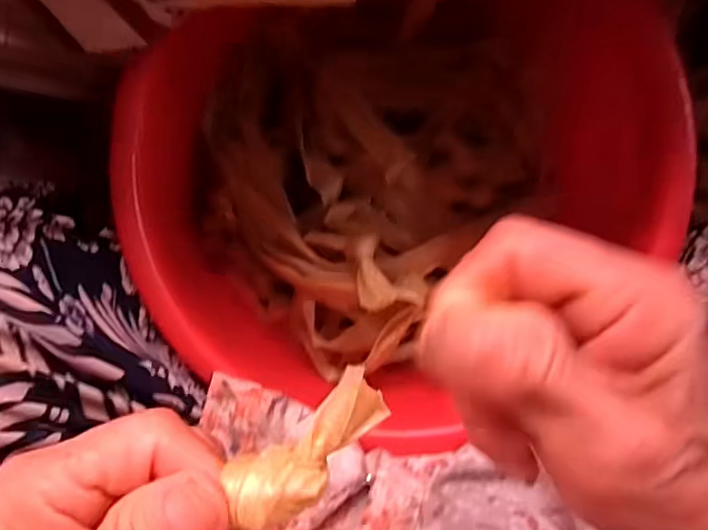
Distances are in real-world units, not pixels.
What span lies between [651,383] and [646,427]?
11 mm

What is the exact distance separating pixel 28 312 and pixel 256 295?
188mm

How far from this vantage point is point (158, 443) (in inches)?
5.90

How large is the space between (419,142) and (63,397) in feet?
0.969

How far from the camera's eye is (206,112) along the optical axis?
40.5cm

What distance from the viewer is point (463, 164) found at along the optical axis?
42.9 centimetres

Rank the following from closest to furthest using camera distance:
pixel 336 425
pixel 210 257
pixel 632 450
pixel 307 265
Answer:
pixel 632 450 → pixel 336 425 → pixel 307 265 → pixel 210 257

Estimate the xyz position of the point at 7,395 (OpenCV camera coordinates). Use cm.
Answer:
(-13.1, 4.9, 20.9)

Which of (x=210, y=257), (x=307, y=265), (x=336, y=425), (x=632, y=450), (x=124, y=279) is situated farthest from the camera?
(x=210, y=257)

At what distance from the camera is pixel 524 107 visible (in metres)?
0.414

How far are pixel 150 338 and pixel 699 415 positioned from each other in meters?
0.276

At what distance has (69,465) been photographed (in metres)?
0.146

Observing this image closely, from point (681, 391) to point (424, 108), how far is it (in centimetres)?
33.0

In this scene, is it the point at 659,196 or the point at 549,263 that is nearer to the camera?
the point at 549,263

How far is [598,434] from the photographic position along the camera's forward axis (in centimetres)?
13.4

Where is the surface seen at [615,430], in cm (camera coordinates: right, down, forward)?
(6.0, 3.8, 13.5)

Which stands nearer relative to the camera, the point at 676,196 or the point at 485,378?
the point at 485,378

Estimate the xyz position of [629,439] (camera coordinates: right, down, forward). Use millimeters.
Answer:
(63, 40, 135)

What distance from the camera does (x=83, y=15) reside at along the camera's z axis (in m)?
0.250

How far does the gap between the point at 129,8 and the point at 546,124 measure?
281 mm

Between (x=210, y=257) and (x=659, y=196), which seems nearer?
(x=659, y=196)

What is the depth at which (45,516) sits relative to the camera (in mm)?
141

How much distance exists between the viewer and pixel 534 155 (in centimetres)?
42.0
